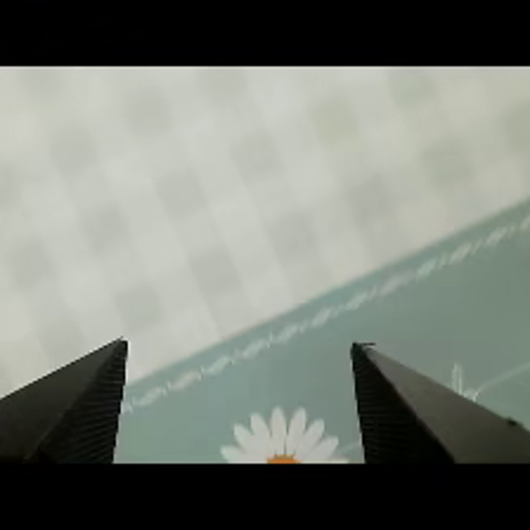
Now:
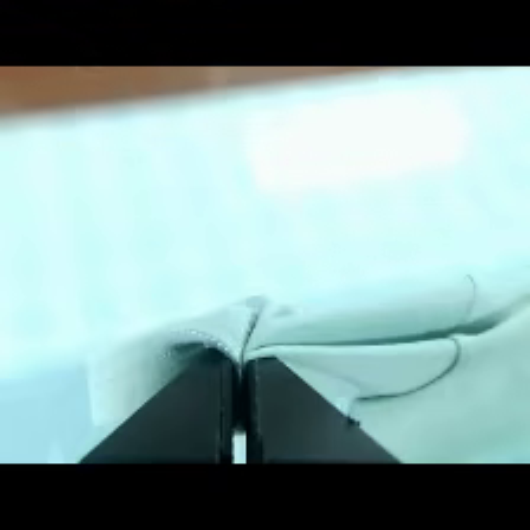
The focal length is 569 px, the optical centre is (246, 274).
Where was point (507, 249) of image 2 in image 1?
out of view
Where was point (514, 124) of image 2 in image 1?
out of view
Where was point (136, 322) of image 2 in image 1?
[190, 346]
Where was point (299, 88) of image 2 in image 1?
out of view
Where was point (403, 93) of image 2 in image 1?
out of view
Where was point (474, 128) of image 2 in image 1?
out of view
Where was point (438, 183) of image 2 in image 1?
out of view
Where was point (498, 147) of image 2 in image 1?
out of view
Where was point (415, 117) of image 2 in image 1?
out of view
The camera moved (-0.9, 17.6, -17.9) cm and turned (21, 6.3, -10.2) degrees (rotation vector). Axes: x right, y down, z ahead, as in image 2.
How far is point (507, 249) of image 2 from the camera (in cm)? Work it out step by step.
Match in image 1: out of view, so can't triangulate
Depth ≈ 75.7 cm
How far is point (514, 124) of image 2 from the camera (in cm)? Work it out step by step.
Match in image 1: out of view, so can't triangulate
Depth ≈ 87.5 cm
